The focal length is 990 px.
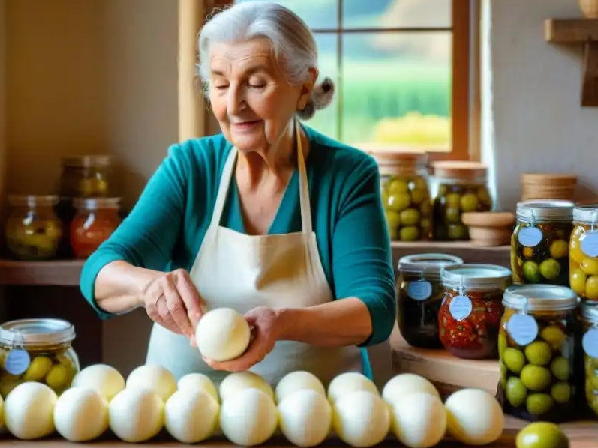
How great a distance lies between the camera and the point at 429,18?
355cm

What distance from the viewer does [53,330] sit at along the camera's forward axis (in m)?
1.53

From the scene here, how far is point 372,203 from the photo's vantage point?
2067mm

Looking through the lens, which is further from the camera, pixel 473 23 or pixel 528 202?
pixel 473 23

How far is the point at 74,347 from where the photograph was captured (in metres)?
3.33

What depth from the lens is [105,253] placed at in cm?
195

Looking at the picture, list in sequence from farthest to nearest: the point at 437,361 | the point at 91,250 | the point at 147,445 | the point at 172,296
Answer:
the point at 91,250 → the point at 437,361 → the point at 172,296 → the point at 147,445

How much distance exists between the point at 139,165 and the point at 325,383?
151 centimetres

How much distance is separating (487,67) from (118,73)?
125 cm

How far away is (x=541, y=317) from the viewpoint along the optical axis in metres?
1.59

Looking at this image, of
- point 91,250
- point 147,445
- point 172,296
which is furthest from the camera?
point 91,250

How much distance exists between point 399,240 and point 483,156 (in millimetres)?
515

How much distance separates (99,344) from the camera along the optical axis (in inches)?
133

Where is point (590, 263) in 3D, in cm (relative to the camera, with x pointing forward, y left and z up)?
(171, -50, -7)

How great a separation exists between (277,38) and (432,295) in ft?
2.14

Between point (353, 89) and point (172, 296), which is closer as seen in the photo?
point (172, 296)

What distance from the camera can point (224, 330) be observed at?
1.57 meters

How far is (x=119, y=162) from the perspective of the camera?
10.9 feet

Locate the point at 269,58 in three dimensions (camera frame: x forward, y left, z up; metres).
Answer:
(1.87, 0.06, 0.31)

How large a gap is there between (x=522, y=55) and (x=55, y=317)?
1786 millimetres

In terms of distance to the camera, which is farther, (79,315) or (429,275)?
(79,315)

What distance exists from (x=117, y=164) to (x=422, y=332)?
1546 millimetres

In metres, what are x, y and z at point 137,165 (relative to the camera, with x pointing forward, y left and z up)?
(3.32, 0.54, 0.20)
